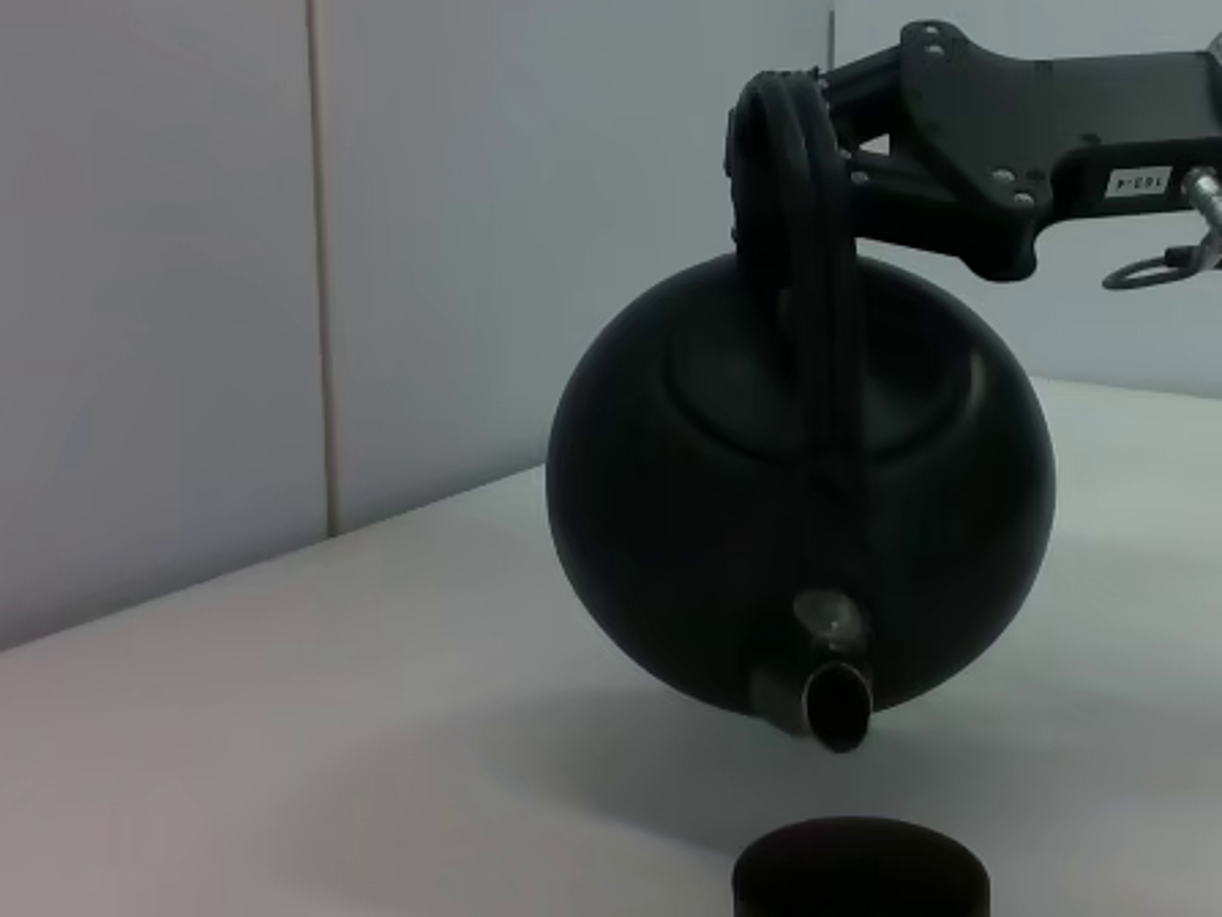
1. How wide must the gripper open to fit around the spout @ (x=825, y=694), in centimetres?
1.5 cm
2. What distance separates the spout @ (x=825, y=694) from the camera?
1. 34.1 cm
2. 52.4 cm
1
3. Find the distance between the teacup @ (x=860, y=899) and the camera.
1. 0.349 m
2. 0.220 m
1
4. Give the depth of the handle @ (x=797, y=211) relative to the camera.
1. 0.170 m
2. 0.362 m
2
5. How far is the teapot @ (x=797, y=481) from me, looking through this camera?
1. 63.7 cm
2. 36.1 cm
2
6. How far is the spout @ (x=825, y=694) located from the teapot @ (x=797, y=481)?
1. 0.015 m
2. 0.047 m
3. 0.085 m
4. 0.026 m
2
